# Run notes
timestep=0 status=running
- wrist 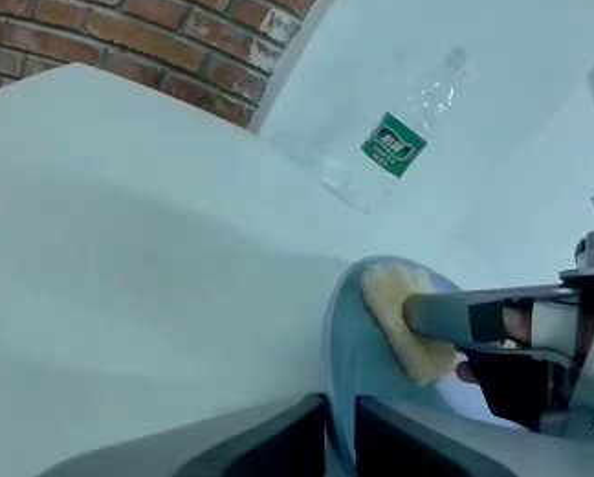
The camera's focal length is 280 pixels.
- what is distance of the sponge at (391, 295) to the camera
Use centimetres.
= 17.5
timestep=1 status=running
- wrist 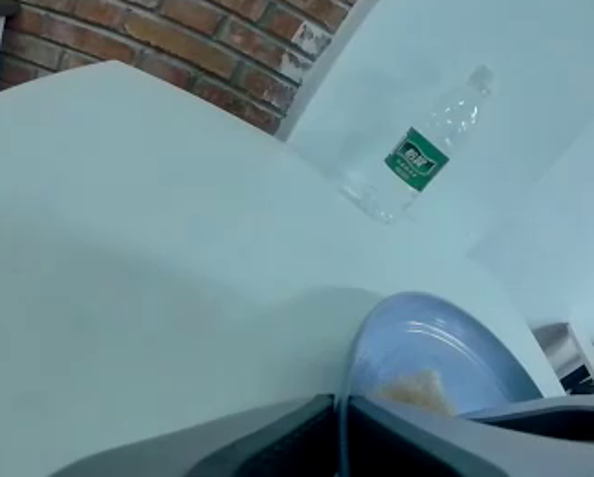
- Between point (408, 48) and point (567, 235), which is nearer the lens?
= point (408, 48)
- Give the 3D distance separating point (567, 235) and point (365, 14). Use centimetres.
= 100.1
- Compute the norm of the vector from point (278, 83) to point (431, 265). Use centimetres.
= 43.5
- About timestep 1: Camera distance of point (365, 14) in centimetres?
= 29.8
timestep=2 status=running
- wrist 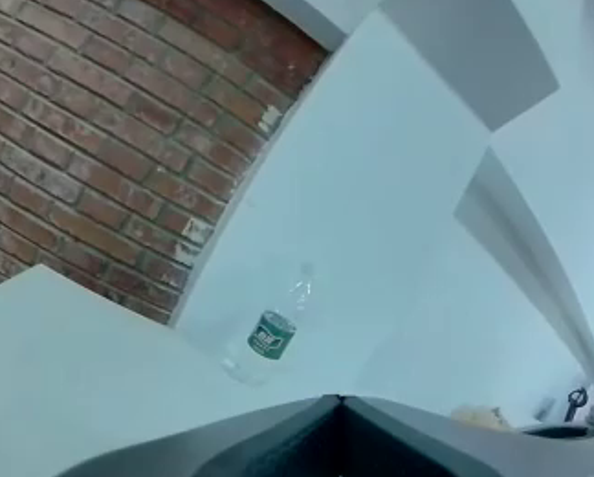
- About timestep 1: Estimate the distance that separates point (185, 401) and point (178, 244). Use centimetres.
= 8.9
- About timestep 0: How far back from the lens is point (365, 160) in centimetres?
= 32.4
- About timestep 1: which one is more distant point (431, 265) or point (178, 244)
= point (431, 265)
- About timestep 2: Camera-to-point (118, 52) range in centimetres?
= 51.9
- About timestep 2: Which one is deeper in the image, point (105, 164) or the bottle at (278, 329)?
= point (105, 164)
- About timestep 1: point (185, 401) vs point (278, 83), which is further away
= point (278, 83)
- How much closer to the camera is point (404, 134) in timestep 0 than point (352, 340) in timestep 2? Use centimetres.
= 27.6
